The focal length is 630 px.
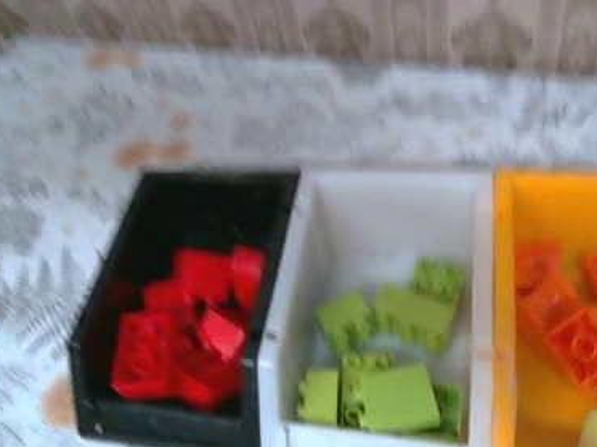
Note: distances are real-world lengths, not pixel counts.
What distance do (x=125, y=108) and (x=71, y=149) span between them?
2.74 inches

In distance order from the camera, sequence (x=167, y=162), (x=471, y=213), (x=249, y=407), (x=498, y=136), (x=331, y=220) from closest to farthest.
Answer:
1. (x=249, y=407)
2. (x=471, y=213)
3. (x=331, y=220)
4. (x=498, y=136)
5. (x=167, y=162)

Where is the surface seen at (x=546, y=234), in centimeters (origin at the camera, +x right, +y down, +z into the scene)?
(15.5, 0.7, 40.0)

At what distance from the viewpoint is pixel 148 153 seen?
1.897ft

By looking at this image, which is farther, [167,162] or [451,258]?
[167,162]

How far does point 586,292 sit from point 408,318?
0.375 feet

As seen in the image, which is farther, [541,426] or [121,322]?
[121,322]

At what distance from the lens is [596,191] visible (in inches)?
14.46

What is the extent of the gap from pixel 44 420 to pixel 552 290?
344 millimetres

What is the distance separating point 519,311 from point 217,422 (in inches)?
7.51

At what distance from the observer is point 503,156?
49.5 centimetres

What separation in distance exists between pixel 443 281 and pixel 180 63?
1.275 ft

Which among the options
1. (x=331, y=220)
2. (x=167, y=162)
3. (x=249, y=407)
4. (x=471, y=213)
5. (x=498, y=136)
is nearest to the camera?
(x=249, y=407)

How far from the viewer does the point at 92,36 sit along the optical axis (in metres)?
0.708

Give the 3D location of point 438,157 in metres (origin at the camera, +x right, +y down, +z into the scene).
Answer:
(0.112, -0.053, 0.507)

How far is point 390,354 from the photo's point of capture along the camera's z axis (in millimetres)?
403

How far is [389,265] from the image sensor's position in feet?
1.474

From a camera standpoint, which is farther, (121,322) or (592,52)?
(592,52)

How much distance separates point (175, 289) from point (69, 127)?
0.286 m

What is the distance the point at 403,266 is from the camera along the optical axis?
1.463 ft

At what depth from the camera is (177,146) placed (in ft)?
1.886

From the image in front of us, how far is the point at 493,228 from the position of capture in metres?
0.365

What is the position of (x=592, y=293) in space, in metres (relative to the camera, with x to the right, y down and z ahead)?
(0.181, 0.043, 0.395)
